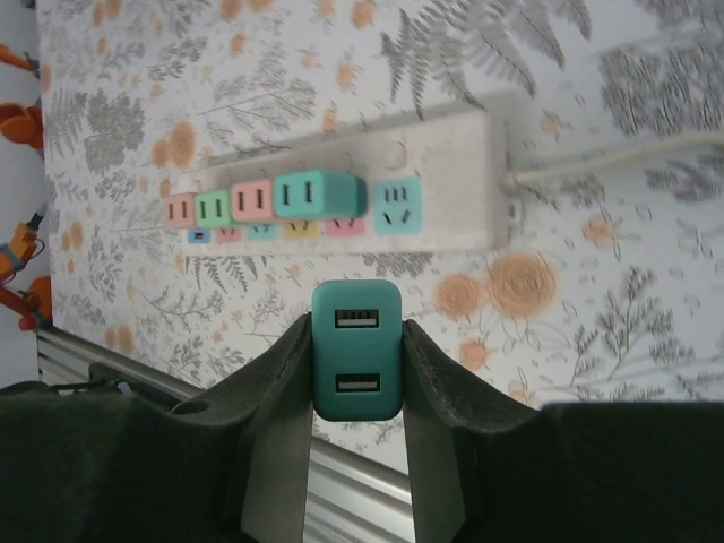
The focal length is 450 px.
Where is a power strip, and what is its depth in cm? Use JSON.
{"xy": [453, 158], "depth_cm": 25.3}
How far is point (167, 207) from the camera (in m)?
0.346
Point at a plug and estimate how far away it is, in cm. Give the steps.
Pixel: (358, 364)
Opposite edges: (356, 279), (356, 421)
Apparent size = 421 - 279 = 142 px
Actual size ≈ 3.9 cm
Distance from the camera = focal length * actual size / apparent size = 450 * 3.9 / 142 = 12.4 cm
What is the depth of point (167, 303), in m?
0.497
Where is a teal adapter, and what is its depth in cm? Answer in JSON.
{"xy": [319, 194], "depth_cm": 25.4}
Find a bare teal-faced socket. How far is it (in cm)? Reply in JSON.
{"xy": [398, 206], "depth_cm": 27.6}
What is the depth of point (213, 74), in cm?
42.0
